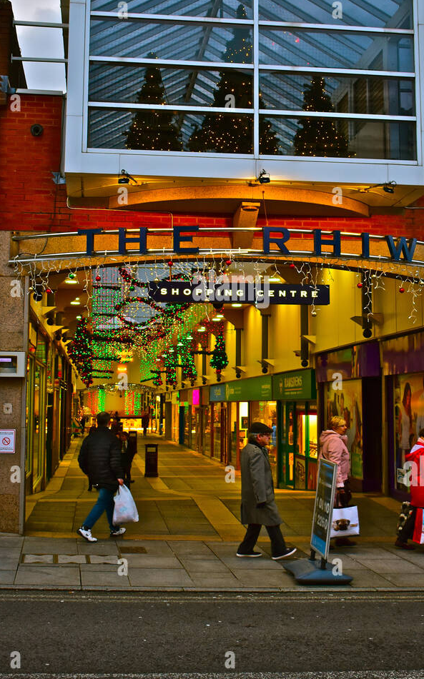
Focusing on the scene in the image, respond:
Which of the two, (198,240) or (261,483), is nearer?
(261,483)

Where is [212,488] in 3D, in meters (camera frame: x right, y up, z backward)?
(0.02, -3.43, -19.73)

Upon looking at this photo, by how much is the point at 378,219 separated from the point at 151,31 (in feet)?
14.5

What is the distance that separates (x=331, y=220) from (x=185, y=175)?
266cm

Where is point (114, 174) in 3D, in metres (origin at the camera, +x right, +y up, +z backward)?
(-1.32, 2.25, -11.65)

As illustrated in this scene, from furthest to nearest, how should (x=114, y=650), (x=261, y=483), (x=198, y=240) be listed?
1. (x=198, y=240)
2. (x=261, y=483)
3. (x=114, y=650)

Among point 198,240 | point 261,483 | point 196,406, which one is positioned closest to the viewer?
point 261,483

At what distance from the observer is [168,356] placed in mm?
35914

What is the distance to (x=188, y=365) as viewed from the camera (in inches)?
1380

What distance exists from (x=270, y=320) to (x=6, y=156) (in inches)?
549

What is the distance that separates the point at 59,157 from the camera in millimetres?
12620

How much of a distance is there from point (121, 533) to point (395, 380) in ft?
23.1

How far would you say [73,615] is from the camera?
8.00m

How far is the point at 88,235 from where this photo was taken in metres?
12.0

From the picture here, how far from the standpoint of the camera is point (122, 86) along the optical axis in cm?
1198

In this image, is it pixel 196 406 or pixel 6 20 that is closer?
pixel 6 20

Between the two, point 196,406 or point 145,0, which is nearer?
point 145,0

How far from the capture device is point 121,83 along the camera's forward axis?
12.0m

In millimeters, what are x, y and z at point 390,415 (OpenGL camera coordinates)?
(3585, -1534, -17146)

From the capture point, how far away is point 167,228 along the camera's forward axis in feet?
42.2

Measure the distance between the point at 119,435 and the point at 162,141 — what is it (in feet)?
30.1

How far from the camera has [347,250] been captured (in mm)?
13035

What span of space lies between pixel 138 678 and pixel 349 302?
13.1 metres
